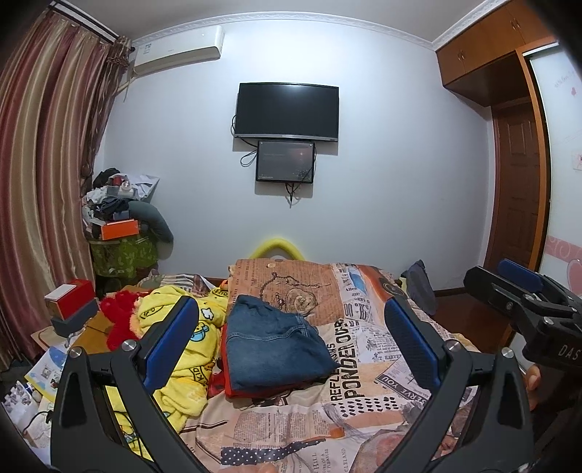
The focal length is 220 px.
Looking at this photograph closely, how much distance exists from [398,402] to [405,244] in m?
1.596

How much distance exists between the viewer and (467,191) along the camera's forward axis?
161.1cm

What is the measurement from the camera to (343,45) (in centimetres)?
133.1

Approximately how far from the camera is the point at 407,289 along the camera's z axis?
1.559 meters

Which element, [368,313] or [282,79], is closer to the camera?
[368,313]

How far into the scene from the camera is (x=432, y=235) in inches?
66.64

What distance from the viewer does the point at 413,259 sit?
1732mm

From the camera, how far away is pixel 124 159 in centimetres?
148.8

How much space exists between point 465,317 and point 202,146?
259.4 centimetres

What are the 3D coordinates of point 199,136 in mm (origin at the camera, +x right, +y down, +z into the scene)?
(-704, -745, 1487)

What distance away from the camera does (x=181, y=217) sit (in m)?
1.607

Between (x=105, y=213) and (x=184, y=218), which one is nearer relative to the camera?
(x=105, y=213)

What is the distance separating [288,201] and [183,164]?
87.3 cm

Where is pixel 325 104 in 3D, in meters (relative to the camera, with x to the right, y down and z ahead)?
(0.245, -0.931, 1.400)

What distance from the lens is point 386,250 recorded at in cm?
170.9

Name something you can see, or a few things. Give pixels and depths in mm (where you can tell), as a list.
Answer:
- red box (71,298)
- crumpled yellow cartoon-print garment (189,368): 404 mm
- newspaper-print bedspread (364,368): 435 mm
- folded red garment (255,394): 385 mm

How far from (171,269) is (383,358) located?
1755 millimetres

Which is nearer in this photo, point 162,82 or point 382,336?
point 382,336
